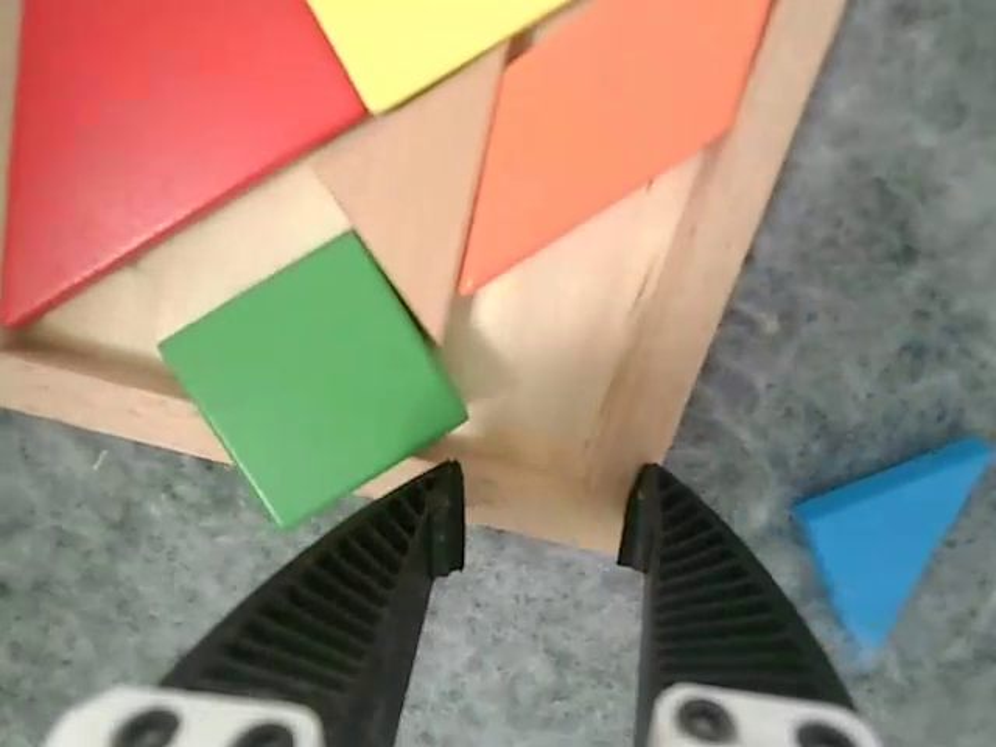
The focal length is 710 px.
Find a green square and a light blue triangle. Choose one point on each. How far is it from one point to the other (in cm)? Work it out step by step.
Green square: at (313, 375), depth: about 11.4 cm
Light blue triangle: at (887, 522), depth: about 13.1 cm
Gap across the image: about 10.5 cm
Depth gap = 13.1 - 11.4 = 1.7 cm
Straight-line distance = sqrt(gap across the image^2 + depth gap^2) = sqrt(10.5^2 + 1.7^2) = 10.6 cm
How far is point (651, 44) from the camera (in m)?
0.103
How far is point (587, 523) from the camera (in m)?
0.132
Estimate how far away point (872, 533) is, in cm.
13.2
